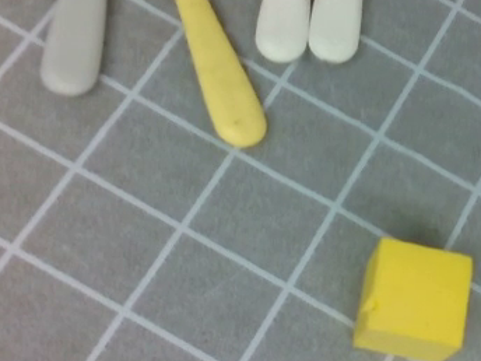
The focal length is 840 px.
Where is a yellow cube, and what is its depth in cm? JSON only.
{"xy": [411, 300], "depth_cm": 30.9}
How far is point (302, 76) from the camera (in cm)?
37.5
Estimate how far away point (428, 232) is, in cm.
35.9
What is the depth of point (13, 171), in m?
0.338
